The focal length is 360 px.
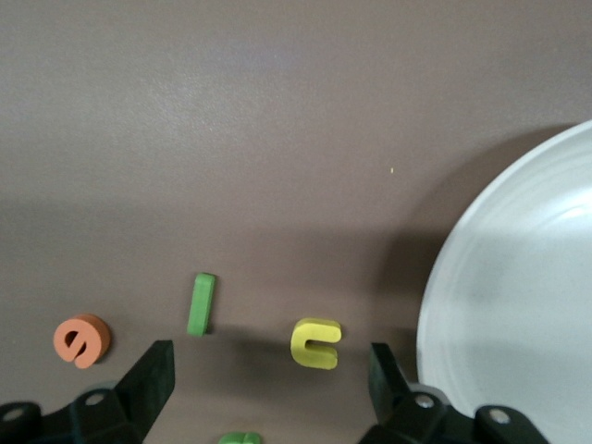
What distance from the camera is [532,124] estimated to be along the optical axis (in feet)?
0.544

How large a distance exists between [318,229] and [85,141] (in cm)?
12.5

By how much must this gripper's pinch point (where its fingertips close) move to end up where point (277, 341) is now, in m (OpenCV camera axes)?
(0.000, 0.001, 0.021)

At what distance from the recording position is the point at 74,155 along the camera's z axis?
0.180m

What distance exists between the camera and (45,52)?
0.175 m

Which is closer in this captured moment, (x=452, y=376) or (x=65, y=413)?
(x=65, y=413)

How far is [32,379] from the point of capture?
0.640 feet

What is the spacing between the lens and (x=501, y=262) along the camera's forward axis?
16.6 cm

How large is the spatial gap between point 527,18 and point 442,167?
0.076 meters

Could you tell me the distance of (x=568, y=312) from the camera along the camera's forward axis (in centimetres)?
16.9

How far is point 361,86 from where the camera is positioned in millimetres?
169

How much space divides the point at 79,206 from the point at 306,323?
131mm

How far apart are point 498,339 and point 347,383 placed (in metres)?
0.077

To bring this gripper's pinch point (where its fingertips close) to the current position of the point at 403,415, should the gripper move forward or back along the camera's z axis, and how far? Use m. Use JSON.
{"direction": "back", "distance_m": 0.064}

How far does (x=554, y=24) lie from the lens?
0.529 feet

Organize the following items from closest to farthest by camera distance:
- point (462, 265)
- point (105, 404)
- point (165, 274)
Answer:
point (105, 404) < point (462, 265) < point (165, 274)

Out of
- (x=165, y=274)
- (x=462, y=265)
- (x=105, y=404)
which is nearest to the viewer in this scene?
(x=105, y=404)

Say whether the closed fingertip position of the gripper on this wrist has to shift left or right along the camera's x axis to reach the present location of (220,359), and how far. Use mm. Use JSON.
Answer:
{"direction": "left", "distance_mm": 30}

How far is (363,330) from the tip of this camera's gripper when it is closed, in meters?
0.047

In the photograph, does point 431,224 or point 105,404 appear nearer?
point 105,404

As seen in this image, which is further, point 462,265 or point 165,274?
point 165,274

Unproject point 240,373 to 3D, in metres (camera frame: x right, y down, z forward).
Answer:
(-0.030, 0.079, 0.188)

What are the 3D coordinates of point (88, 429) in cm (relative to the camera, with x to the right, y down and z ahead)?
(-5.4, 5.3, 9.1)

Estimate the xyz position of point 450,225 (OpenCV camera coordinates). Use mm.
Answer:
(74, 1, 173)

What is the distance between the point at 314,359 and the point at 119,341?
0.341 feet

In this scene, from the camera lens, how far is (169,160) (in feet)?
0.583

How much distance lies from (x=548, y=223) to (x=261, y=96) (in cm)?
14.7
